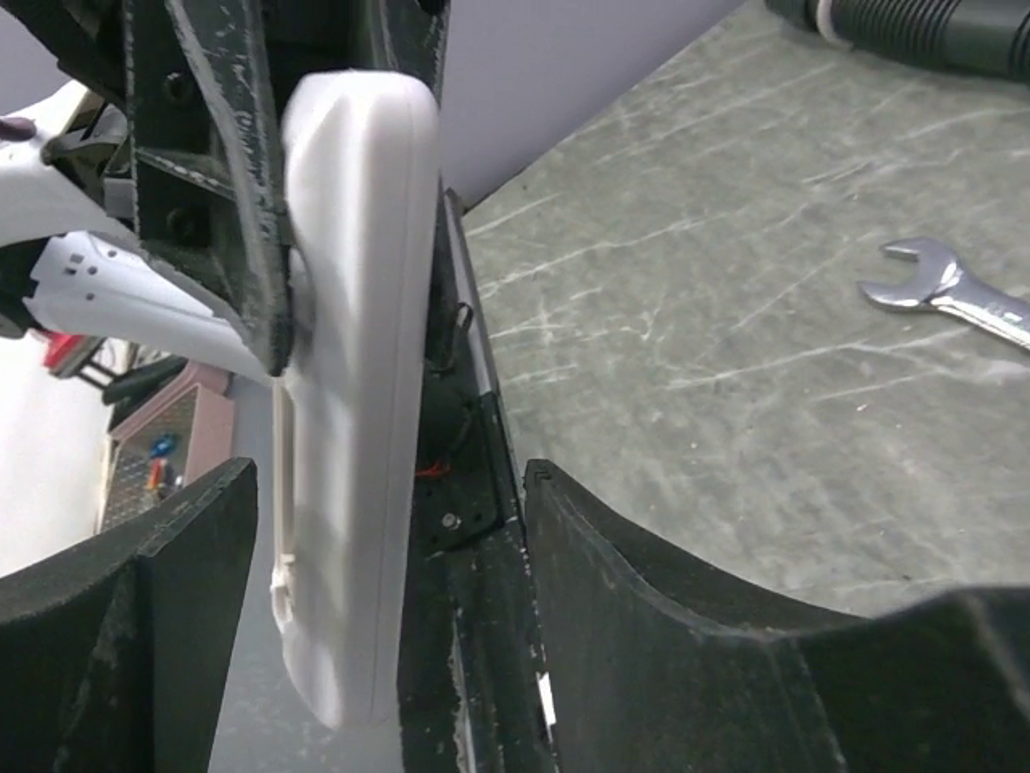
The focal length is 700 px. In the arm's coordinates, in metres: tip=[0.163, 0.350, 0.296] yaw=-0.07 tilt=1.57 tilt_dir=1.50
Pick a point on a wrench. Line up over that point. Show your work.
Wrench: pixel (945, 289)
Spot straight below the gripper: (388, 470)
Error right in the image ≈ 0.141 m
Error up in the image ≈ 0.186 m
Image right, in the arm's axes = (cos(yaw), sin(yaw)) = (cos(-0.07), sin(-0.07)) = (0.998, -0.070)
Image up, in the arm's axes = (-sin(yaw), cos(yaw)) = (0.070, 0.998)
Move = error right × image right + error up × image up = 0.141 × (0.998, -0.070) + 0.186 × (0.070, 0.998) = (0.154, 0.176) m
Goal = tip + move = (0.163, 0.350) + (0.154, 0.176) = (0.317, 0.526) m
Length of the move = √(0.154² + 0.176²) = 0.234 m
Lined up already (within 0.02 m)? 0.234 ≥ 0.02, so no
